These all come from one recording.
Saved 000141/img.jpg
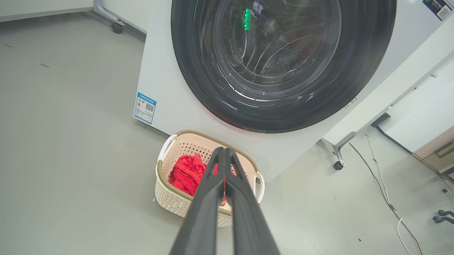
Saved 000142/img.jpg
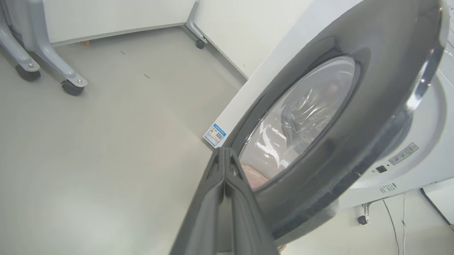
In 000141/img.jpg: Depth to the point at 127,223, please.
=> 42.1 cm
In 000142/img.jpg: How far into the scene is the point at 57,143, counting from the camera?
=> 46.5 cm
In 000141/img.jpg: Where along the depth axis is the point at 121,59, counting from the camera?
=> 82.0 cm
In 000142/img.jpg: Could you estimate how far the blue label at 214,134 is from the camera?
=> 72.5 cm
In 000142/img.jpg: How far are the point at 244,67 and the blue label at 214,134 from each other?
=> 56.5 cm
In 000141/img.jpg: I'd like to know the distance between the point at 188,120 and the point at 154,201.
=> 26.3 cm
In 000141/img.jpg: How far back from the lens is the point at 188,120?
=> 56.6 cm
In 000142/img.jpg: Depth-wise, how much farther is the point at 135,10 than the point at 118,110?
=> 11.9 cm
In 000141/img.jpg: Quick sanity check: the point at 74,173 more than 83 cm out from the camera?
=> no
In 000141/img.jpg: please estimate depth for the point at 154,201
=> 49.3 cm
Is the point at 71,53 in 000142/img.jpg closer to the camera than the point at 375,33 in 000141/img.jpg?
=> no
